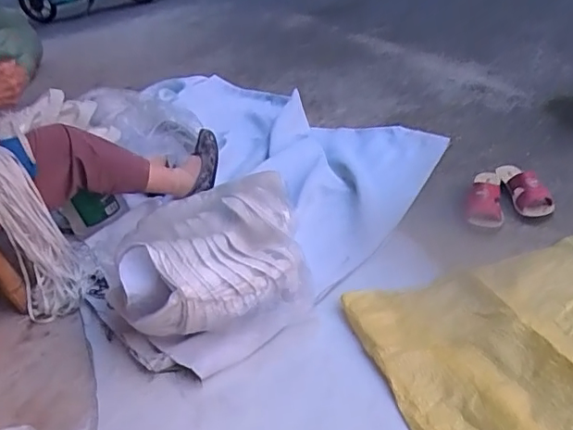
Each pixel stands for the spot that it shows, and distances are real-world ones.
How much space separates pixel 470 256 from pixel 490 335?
11.52 inches

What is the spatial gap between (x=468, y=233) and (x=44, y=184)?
1.082 metres

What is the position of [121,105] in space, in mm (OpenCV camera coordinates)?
(-579, -386, 1902)

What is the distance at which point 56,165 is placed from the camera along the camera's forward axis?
4.580ft

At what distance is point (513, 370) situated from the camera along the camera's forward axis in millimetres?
915

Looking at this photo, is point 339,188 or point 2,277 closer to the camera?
point 2,277

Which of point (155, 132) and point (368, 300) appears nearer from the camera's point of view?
point (368, 300)

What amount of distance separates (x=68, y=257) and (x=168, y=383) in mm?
484

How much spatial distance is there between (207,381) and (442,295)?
488mm

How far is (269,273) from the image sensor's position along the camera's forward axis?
108.1 cm

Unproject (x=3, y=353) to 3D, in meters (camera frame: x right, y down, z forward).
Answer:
(-0.687, 0.336, 1.313)

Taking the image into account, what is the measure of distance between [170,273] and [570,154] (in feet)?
3.919

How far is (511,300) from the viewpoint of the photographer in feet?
3.402

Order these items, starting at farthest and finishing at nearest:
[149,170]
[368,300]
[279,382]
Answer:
[149,170]
[368,300]
[279,382]

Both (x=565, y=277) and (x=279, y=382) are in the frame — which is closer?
(x=279, y=382)

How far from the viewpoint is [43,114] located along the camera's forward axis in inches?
54.67

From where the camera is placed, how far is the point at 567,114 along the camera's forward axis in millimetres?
1824

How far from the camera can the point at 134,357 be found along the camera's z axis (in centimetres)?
112.0

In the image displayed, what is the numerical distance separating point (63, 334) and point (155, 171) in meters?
0.518

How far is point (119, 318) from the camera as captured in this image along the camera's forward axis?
1.245 m

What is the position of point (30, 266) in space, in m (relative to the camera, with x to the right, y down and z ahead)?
(-0.607, 0.122, 1.282)

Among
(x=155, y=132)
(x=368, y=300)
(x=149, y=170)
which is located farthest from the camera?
(x=155, y=132)

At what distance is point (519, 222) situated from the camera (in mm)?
1281
